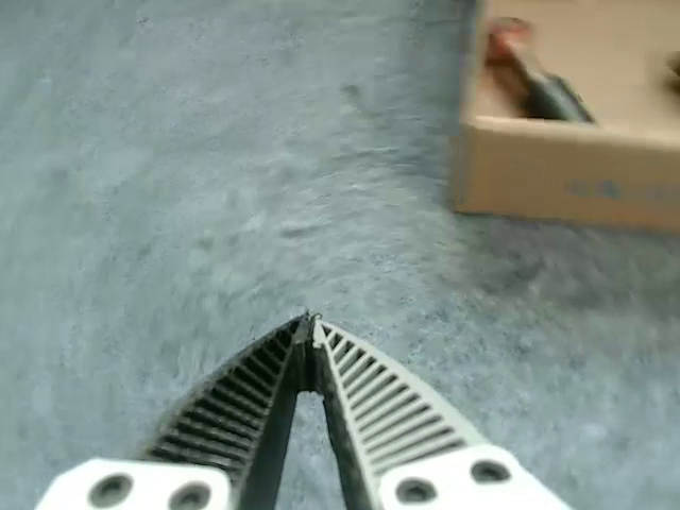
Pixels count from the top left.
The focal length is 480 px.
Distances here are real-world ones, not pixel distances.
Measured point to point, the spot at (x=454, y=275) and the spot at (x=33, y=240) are 18.2 cm apart.
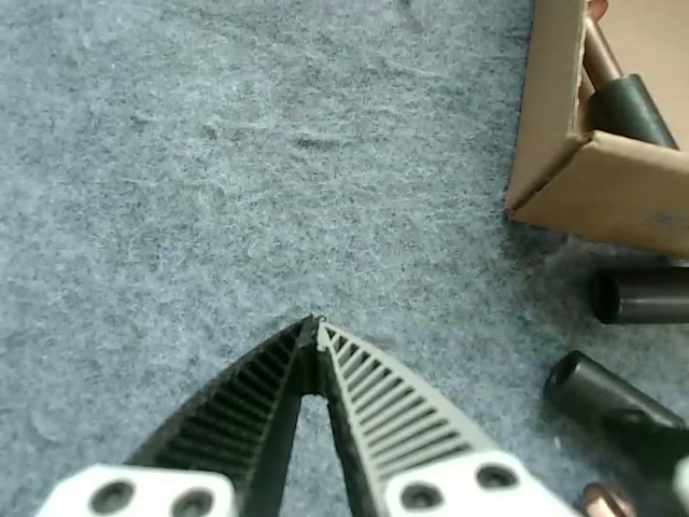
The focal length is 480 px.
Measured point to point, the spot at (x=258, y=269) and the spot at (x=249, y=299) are 1.1 cm apart.
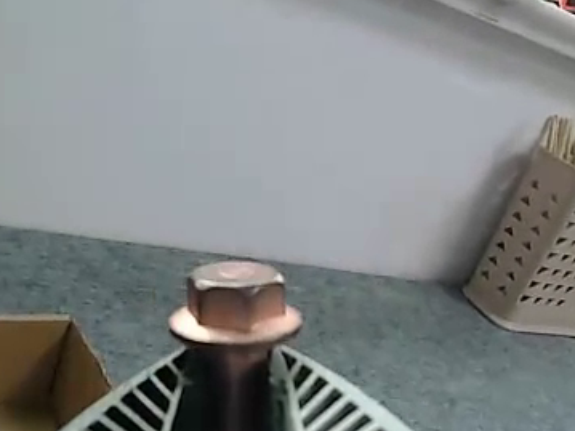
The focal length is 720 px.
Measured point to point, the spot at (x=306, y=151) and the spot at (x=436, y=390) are 20.2 cm apart.
